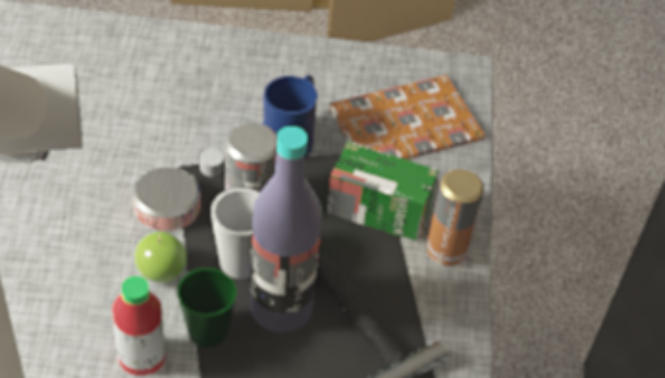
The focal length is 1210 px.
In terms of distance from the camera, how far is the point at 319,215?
133.4cm

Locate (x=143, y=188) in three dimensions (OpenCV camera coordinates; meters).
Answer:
(-0.239, -0.001, 1.545)

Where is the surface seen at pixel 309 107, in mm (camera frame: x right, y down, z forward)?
(-29, -105, 1580)

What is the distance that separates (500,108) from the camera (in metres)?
2.878

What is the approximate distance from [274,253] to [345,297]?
160 mm

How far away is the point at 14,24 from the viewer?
1776 millimetres

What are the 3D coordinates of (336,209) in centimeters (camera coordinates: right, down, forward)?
(0.5, 2.7, 157.3)

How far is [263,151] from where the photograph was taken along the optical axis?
148.3 centimetres

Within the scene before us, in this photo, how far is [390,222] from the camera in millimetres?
1555

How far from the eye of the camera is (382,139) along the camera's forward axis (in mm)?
1665

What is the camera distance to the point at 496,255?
8.483ft

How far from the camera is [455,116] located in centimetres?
170.5

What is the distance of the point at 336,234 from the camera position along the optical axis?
1563 mm
